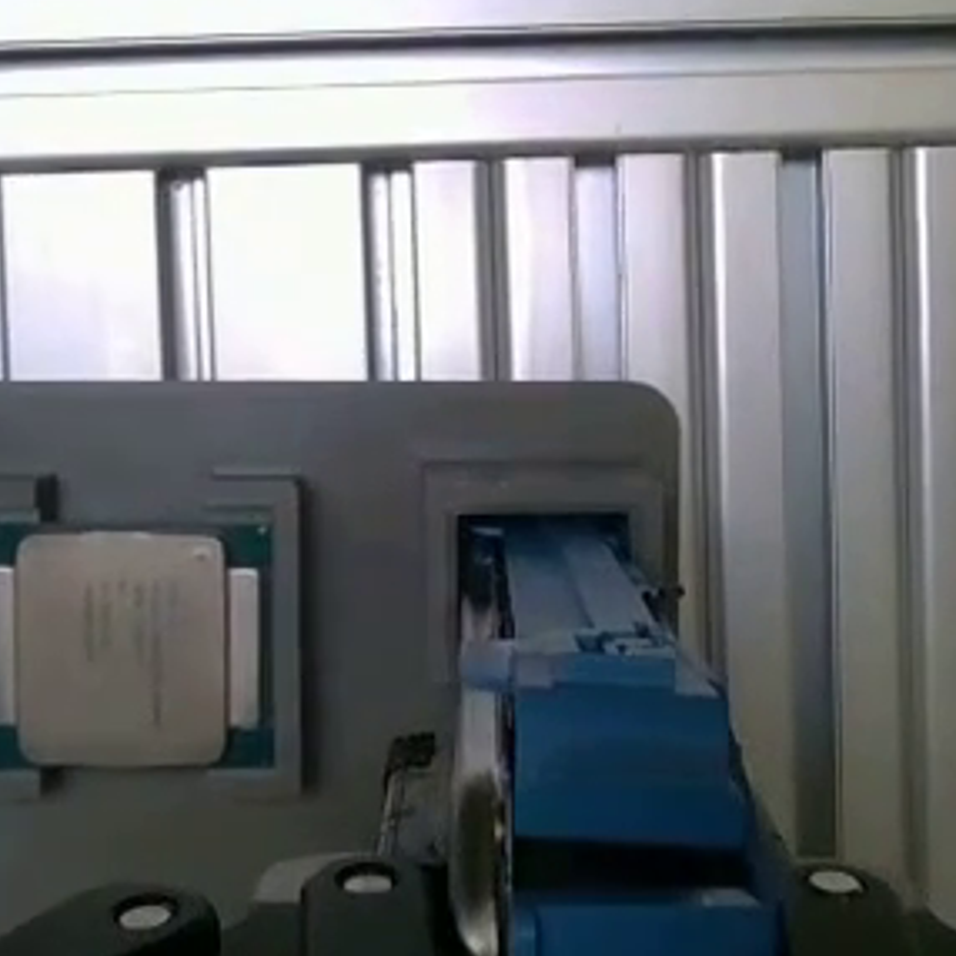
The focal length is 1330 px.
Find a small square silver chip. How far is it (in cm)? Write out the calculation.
Position in the image: (122, 613)
Edge pixels: (122, 533), (122, 767)
Span in the image = 767 - 533 = 234 px
Actual span ≈ 4.3 cm
Depth = focal length * actual span / span in the image = 1330 * 4.3 / 234 = 24.4 cm
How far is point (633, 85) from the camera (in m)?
0.256
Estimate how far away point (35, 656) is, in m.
0.236
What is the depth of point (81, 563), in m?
0.237
